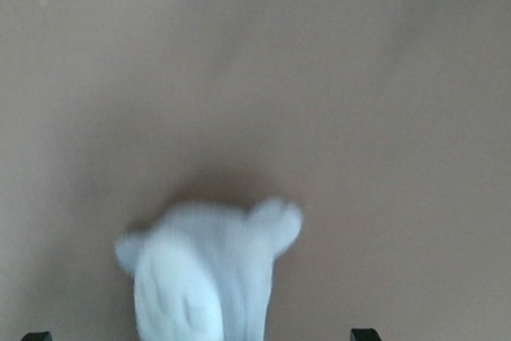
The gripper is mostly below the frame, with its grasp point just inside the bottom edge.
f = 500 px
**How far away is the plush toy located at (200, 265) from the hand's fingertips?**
around 7.2 cm

